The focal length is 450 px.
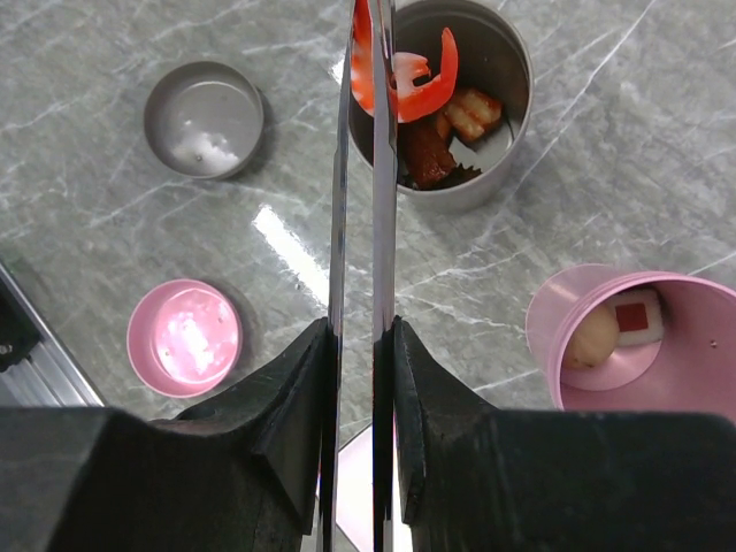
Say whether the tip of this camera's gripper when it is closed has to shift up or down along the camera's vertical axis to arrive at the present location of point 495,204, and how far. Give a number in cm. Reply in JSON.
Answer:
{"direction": "up", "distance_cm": 7.8}

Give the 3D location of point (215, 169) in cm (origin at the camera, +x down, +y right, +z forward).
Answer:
(-10.0, -15.4, 43.3)

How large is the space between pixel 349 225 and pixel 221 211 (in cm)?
13.2

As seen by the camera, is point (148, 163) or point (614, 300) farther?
point (148, 163)

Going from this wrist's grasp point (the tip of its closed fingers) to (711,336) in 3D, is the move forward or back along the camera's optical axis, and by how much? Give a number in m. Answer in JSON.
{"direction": "forward", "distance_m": 0.129}

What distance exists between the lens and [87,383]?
494 millimetres

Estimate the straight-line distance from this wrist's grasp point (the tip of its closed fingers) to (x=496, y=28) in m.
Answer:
0.197

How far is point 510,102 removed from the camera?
0.338 meters

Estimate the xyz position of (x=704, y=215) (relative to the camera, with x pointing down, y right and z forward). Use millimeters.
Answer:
(-46, 258, 352)

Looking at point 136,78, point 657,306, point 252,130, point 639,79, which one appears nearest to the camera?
point 657,306

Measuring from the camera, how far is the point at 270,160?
0.431m

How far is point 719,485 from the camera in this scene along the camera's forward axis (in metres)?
0.030

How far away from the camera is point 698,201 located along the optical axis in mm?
352

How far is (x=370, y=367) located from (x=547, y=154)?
0.242 meters

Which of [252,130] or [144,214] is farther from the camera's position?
[144,214]

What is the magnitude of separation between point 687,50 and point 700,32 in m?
0.015

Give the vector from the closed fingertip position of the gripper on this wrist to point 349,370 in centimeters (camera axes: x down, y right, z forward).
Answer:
(7.3, -2.0, 27.6)

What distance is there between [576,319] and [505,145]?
0.648 ft

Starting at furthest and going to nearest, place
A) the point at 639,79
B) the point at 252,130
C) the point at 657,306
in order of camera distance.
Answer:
1. the point at 252,130
2. the point at 639,79
3. the point at 657,306

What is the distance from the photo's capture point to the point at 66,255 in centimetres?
49.3

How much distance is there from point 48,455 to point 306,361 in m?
0.075

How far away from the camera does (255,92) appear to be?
410 millimetres

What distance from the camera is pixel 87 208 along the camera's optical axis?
1.582 ft

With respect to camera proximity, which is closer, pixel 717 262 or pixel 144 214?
pixel 717 262

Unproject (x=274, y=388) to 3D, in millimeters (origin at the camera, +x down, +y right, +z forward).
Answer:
(22, -20, 89)

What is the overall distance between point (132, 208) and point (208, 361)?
180 millimetres

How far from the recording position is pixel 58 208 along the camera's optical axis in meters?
0.492
